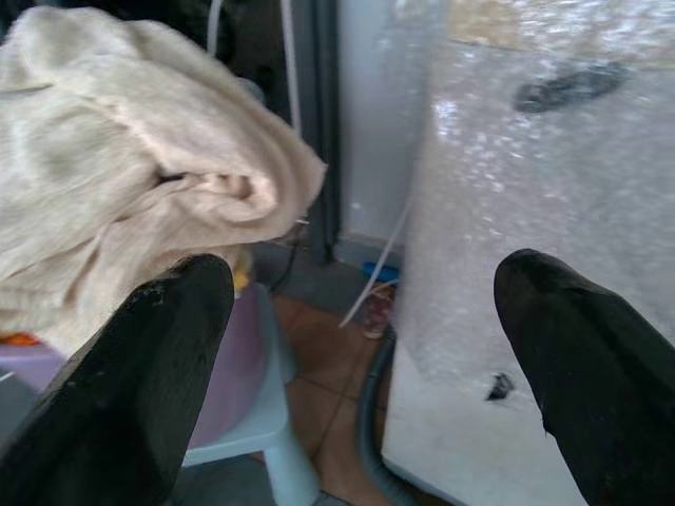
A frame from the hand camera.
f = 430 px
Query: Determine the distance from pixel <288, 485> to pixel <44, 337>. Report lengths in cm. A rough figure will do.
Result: They're about 51 centimetres apart.
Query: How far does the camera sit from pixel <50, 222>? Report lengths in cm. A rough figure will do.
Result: I'd estimate 29 centimetres.
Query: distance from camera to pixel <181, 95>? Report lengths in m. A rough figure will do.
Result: Maybe 0.30 metres.
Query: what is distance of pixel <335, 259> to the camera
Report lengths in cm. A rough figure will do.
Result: About 106 centimetres.
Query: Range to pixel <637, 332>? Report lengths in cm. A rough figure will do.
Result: The camera is 6 centimetres from pixel <637, 332>.
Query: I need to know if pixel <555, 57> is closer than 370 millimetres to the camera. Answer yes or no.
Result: yes
